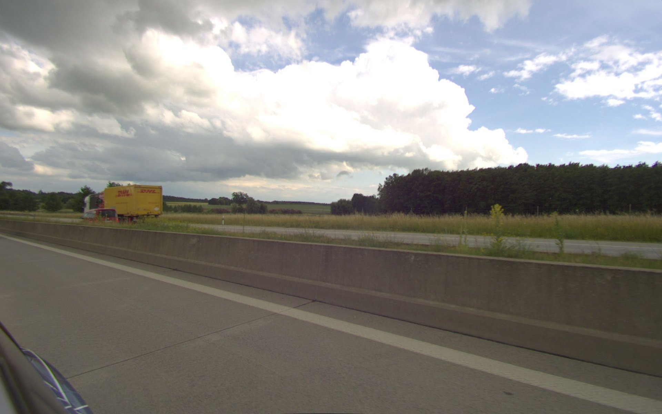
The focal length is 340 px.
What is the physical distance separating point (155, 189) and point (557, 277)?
1253 inches

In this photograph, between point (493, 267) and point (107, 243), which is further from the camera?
point (107, 243)

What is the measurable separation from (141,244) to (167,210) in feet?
74.2

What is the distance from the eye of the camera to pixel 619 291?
3.27 metres

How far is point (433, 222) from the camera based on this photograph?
2829 cm

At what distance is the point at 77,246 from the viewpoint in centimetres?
1400

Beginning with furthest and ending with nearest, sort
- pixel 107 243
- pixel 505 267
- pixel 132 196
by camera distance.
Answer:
pixel 132 196, pixel 107 243, pixel 505 267

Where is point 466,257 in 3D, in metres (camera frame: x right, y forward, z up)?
(1.72, 4.20, -0.61)

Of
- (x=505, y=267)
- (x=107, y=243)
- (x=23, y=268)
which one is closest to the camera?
(x=505, y=267)

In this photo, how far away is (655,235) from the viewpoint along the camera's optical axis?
62.0 ft

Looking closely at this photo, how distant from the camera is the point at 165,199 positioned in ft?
101

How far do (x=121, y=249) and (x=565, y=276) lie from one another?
11.8 meters

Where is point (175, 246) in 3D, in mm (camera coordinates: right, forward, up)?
(-3870, 8862, -1015)

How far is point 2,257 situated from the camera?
11337mm

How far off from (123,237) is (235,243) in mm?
6103

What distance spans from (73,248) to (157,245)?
744 centimetres

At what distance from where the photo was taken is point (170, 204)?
31183 millimetres

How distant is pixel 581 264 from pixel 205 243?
7096mm

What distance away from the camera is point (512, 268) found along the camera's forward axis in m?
3.88

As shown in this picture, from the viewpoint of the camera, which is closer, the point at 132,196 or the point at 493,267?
the point at 493,267

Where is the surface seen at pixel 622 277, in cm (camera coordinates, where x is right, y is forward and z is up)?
(282, 328, -67)

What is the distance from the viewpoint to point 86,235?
44.4 ft
